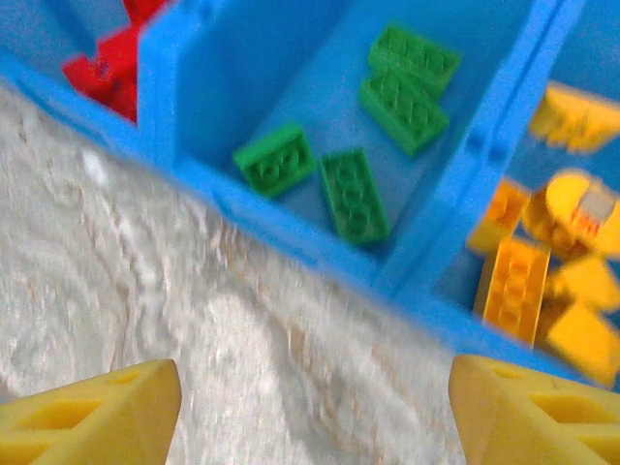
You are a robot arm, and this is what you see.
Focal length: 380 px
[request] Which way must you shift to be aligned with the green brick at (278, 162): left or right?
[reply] Hmm, left.
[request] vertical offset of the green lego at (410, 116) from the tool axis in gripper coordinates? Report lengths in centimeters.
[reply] The TCP, moving up or down in the gripper's frame to center on the green lego at (410, 116), needs to go 3.2 centimeters up.
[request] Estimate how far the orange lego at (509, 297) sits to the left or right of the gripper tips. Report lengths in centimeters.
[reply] For the orange lego at (509, 297): 11.9 centimeters to the right.
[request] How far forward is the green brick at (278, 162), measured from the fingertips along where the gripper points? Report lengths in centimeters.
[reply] Roughly 17.9 centimeters ahead of the tips.
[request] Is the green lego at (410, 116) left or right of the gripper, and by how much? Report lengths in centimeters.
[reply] Estimate: 7.0 centimeters to the right.
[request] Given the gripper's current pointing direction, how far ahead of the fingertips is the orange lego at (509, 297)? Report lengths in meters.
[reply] Around 0.119 meters forward.
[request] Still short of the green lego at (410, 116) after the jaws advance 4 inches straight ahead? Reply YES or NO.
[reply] YES.
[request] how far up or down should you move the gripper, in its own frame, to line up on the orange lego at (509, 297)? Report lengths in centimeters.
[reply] The TCP, moving up or down in gripper coordinates to center on the orange lego at (509, 297), needs to go 6.0 centimeters down.
